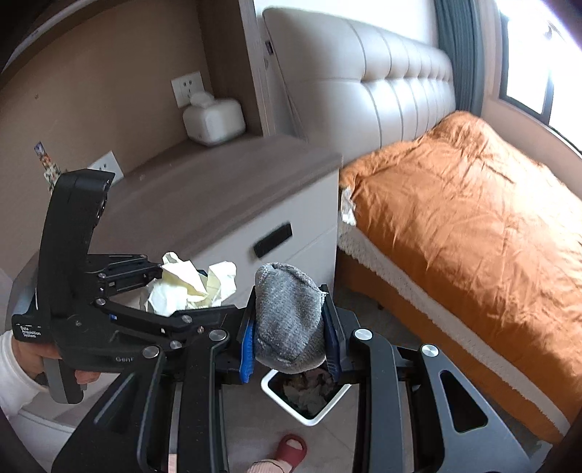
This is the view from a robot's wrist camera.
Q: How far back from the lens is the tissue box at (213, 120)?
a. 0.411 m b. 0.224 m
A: a
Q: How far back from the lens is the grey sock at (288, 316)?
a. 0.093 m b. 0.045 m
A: a
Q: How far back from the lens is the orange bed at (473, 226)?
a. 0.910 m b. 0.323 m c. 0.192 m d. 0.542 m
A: d
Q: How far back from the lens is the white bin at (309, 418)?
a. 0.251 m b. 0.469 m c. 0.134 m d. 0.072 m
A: b
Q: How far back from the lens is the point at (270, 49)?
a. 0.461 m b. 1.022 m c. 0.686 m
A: a
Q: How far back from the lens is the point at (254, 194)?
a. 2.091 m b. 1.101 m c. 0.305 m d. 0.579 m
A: c
